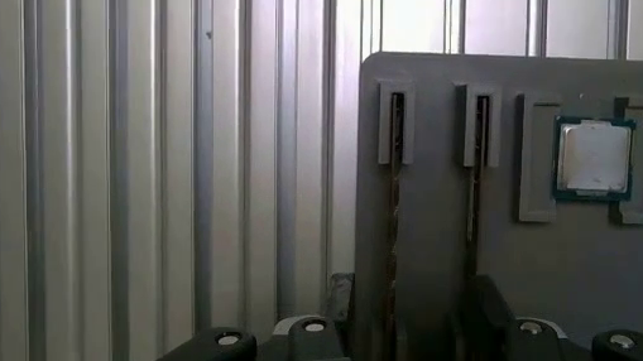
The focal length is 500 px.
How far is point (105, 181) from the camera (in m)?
0.234
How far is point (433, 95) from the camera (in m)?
0.229
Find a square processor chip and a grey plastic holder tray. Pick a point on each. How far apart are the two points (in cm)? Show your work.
Square processor chip: at (593, 154), depth ~ 22.1 cm
Grey plastic holder tray: at (586, 268), depth ~ 23.5 cm
Offset across the image ~ 5.4 cm
Depth offset = 23.5 - 22.1 = 1.4 cm
Total distance = sqrt(offset across the image**2 + depth offset**2) = sqrt(5.4**2 + 1.4**2) = 5.6 cm
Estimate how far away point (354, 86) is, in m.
0.236
